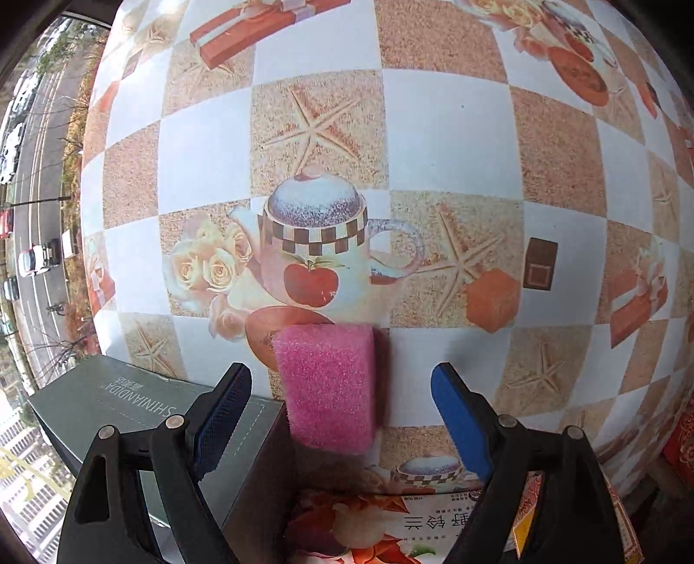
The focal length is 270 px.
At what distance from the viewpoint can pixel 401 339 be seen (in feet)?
0.41

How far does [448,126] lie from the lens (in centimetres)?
9.5

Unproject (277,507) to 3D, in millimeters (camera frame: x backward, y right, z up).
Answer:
(-120, -38, -127)

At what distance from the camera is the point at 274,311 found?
133mm

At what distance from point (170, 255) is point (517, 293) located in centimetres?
19.1

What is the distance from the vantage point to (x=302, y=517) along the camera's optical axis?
0.14 m

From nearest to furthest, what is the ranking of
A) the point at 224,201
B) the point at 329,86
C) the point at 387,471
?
the point at 329,86
the point at 224,201
the point at 387,471

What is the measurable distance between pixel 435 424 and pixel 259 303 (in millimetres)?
121

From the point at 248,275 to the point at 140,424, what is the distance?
0.11 m

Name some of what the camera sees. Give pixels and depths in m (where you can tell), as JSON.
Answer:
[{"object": "pink foam sponge", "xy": [328, 384], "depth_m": 0.114}, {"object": "floral tissue pack", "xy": [382, 534]}, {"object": "patterned tablecloth", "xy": [434, 130], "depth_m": 0.097}]

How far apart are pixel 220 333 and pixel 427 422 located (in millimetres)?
130

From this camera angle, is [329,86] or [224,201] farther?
[224,201]

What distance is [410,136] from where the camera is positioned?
100 millimetres

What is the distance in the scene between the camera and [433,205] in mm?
107

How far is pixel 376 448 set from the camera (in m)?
0.15

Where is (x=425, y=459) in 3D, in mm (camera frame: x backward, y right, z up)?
(-146, 56, -108)

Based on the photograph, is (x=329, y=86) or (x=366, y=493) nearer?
(x=329, y=86)

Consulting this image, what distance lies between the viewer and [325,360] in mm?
111
